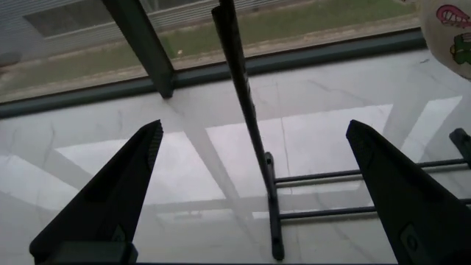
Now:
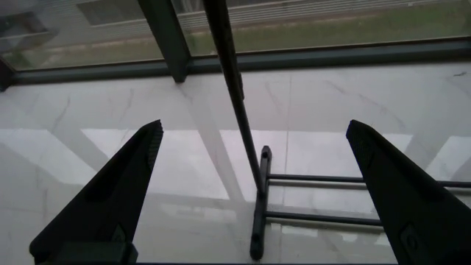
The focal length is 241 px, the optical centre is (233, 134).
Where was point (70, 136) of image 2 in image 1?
[65, 169]
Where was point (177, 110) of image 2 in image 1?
[172, 126]
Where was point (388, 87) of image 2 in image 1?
[365, 80]
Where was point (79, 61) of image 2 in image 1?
[56, 87]
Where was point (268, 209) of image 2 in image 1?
[280, 212]
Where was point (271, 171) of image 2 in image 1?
[276, 176]
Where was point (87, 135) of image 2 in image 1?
[84, 165]
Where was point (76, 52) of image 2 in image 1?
[51, 79]
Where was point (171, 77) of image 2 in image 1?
[158, 93]
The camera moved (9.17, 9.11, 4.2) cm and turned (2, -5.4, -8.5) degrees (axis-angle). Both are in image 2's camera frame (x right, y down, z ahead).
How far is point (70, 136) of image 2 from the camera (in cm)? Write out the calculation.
In image 1: (65, 169)
Lens distortion: small
With the camera's turn undone = (65, 169) rotated by (-2, 5.4, 8.5) degrees = (92, 153)
Disparity in x = 92 - 70 = 22 px
Pixels from centre = 92 - 233 = -141 px
Depth = (focal length * move right - pixels from centre * move ahead) / disparity = (241 * 9.17 - (-141) * 4.2) / 22 = (2209.97 - (-592.2)) / 22 = 2802.17 / 22 = 127.4 cm
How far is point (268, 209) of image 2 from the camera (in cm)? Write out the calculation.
In image 1: (280, 212)
Lens distortion: small
With the camera's turn undone = (280, 212) rotated by (-2, 5.4, 8.5) degrees = (292, 231)
Disparity in x = 292 - 268 = 24 px
Pixels from centre = 292 - 233 = 59 px
Depth = (focal length * move right - pixels from centre * move ahead) / disparity = (241 * 9.17 - 59 * 4.2) / 24 = (2209.97 - 247.8) / 24 = 1962.17 / 24 = 81.8 cm
